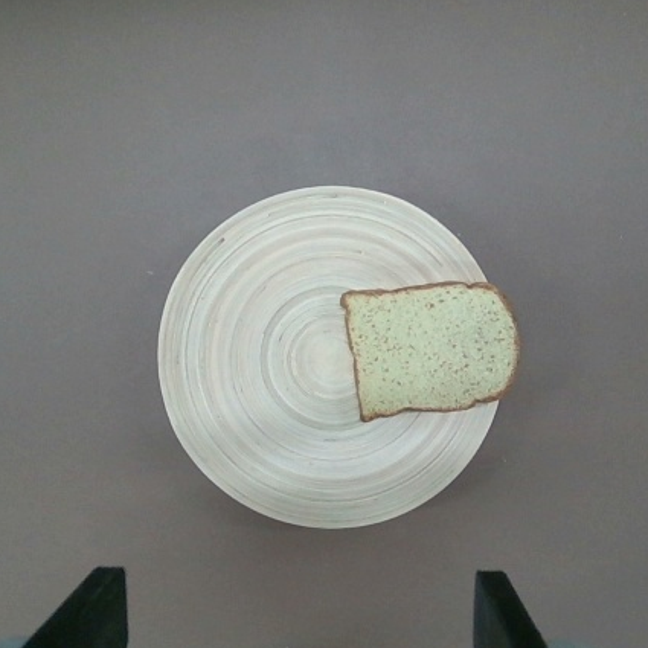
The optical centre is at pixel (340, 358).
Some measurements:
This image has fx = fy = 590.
Give the vector from the gripper fingertips to the bread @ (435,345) in m, in the camera frame with x right, y down, z forward.
(0.091, -0.074, 0.338)
